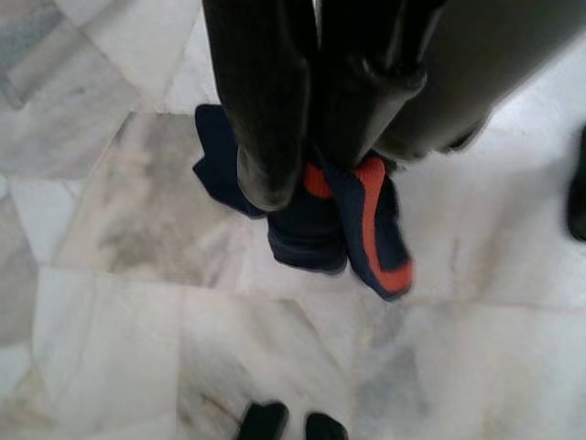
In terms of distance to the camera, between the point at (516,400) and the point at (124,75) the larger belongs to the point at (124,75).
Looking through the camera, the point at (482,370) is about 21.8 inches away.
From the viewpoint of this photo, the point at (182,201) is 24.6 inches away.
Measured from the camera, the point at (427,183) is 22.3 inches away.
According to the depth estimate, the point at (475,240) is 22.0 inches from the camera.
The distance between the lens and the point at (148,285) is 24.9 inches.
